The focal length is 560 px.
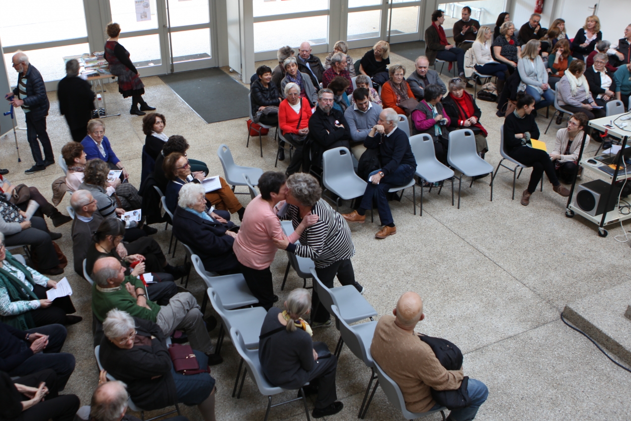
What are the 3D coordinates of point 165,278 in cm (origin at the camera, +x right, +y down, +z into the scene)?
(-129, 58, 473)

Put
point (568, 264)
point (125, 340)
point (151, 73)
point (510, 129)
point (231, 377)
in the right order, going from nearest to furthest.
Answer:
point (125, 340) → point (231, 377) → point (568, 264) → point (510, 129) → point (151, 73)

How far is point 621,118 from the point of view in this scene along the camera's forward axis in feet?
20.9

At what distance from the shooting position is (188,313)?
4.21m

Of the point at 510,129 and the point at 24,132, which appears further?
the point at 24,132

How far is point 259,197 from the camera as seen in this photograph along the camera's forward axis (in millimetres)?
4453

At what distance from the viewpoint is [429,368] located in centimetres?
356

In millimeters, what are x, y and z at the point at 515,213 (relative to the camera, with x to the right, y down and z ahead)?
(2361, 28, 6928)

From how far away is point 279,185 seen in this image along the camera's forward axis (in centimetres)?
431

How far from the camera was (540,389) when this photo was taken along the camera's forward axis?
453 centimetres

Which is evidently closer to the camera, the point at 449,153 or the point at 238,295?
the point at 238,295

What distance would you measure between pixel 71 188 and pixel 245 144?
3466mm

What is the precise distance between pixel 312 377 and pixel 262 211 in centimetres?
127

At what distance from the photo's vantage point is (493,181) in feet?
24.9

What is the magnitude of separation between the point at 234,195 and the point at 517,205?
140 inches

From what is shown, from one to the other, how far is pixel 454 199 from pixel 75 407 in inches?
200

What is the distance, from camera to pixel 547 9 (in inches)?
525

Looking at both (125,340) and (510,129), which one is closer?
(125,340)

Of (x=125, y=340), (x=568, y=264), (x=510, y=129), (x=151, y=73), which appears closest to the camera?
(x=125, y=340)

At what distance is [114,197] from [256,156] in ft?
9.14

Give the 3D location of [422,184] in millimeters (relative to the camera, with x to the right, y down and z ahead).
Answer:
(1219, -303, 6616)

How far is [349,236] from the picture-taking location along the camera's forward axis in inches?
182

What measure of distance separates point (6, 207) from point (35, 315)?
1.21 meters
